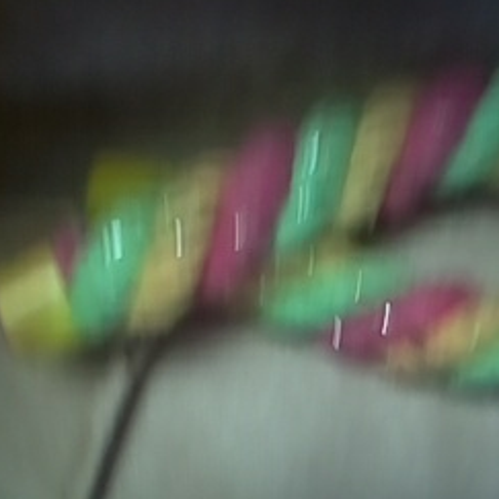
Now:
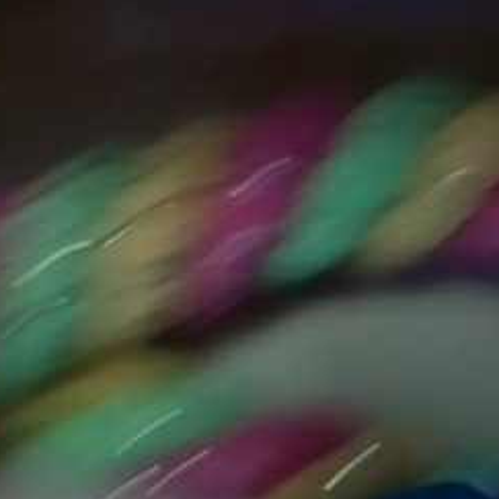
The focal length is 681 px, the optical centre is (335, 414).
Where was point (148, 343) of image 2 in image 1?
[355, 234]
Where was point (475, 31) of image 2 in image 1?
out of view
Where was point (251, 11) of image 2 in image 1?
[422, 18]
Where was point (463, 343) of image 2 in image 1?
out of view
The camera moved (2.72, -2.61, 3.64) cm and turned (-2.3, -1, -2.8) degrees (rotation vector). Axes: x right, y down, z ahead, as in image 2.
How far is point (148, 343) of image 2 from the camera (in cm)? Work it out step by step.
Match in image 1: (355, 234)
Lens distortion: small
Without the rotation = (355, 234) rotated by (2.3, 1, 2.8) degrees = (377, 206)
Parallax in x = 377 - 148 = 229 px
Pixels from centre = 377 - 335 = 42 px
Depth = (focal length * move right - pixels from centre * move ahead) / parallax = (681 * 2.72 - 42 * 3.64) / 229 = (1852.32 - 152.88) / 229 = 1699.44 / 229 = 7.4 cm
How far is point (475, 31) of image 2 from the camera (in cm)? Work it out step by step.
Match in image 1: out of view, so can't triangulate
Depth ~ 6.6 cm
